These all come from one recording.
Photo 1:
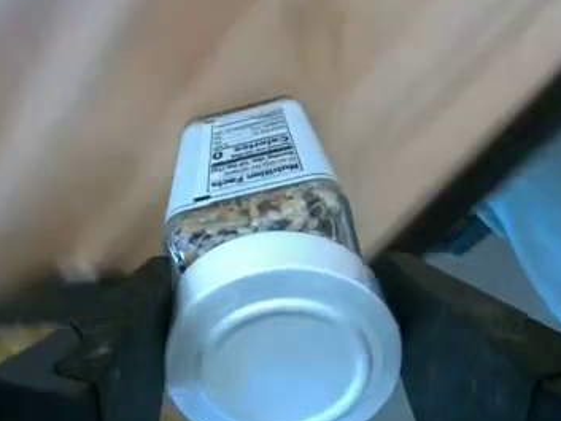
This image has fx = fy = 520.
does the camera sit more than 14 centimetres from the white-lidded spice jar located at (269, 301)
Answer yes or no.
no
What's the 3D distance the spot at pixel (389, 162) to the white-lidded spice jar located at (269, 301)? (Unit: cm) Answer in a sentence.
It's about 12.3 centimetres.
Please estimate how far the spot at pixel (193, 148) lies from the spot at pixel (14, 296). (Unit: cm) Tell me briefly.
Roughly 12.2 centimetres.
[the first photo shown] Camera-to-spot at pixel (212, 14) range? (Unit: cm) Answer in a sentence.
The spot at pixel (212, 14) sits about 16.3 centimetres away.
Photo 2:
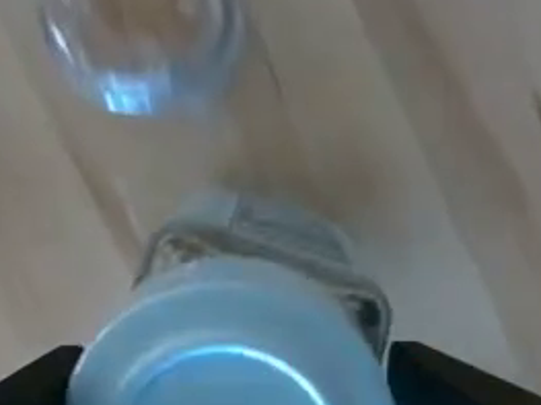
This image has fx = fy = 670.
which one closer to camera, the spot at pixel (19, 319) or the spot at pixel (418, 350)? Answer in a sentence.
The spot at pixel (418, 350) is nearer.
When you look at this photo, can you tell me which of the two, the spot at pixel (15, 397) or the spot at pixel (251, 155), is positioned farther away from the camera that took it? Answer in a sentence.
I think the spot at pixel (251, 155).
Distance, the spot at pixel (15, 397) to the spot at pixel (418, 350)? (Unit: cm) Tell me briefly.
approx 5.9 centimetres
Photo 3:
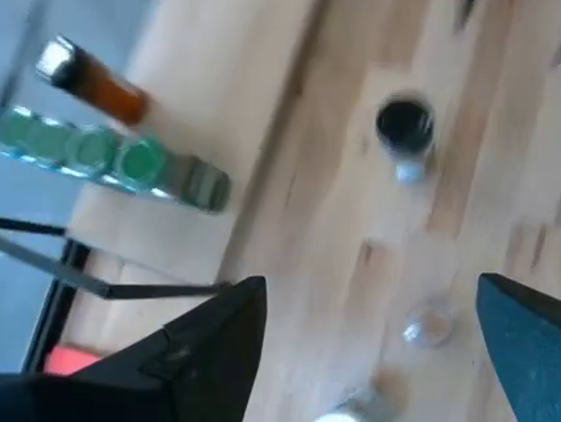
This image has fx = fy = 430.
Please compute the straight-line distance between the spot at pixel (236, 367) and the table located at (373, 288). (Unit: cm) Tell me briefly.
Approximately 33.7 centimetres.
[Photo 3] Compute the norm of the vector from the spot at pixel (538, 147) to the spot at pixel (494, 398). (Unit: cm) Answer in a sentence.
My estimate is 23.0 centimetres.
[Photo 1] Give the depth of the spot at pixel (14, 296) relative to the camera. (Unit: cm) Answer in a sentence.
The spot at pixel (14, 296) sits about 20.9 centimetres away.
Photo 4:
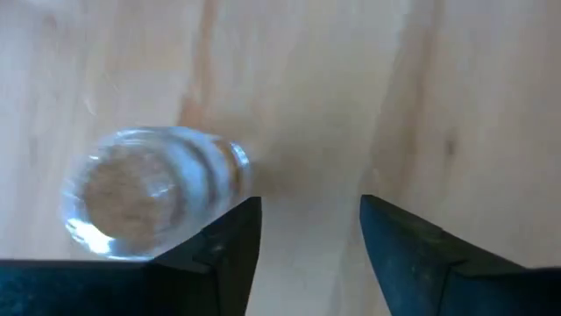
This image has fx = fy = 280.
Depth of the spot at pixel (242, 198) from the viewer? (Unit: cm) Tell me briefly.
Around 12.6 centimetres.
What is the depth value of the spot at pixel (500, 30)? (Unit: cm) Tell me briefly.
11.2 centimetres or so.
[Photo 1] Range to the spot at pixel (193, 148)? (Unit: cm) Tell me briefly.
Somewhere near 14.5 centimetres.
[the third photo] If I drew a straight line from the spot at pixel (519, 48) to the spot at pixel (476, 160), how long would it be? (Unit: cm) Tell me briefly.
roughly 12.1 centimetres
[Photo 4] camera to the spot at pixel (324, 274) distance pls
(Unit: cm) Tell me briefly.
Roughly 12.6 centimetres.
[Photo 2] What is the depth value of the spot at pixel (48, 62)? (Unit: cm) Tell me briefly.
Looks like 18.1 centimetres.
